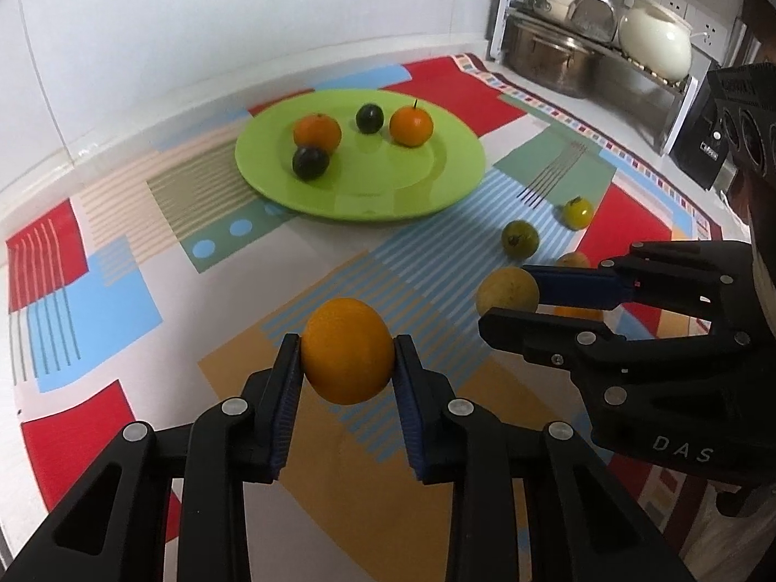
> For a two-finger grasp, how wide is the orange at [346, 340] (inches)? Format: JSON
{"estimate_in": 1.2}
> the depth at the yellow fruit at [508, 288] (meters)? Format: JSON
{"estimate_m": 0.132}
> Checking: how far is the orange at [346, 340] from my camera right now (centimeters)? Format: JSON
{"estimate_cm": 10.4}
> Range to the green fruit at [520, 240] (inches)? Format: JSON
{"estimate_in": 8.1}
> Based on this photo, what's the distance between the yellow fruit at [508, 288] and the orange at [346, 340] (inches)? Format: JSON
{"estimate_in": 3.0}
